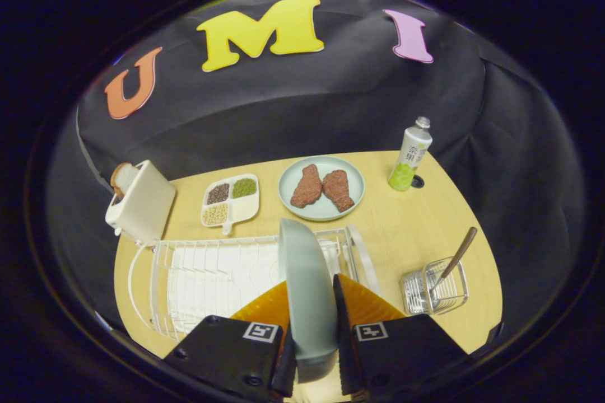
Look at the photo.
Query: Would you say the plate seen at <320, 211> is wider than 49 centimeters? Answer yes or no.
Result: no
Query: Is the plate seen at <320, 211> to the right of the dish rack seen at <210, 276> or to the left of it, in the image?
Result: right
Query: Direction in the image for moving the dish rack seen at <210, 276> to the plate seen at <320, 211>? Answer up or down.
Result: up
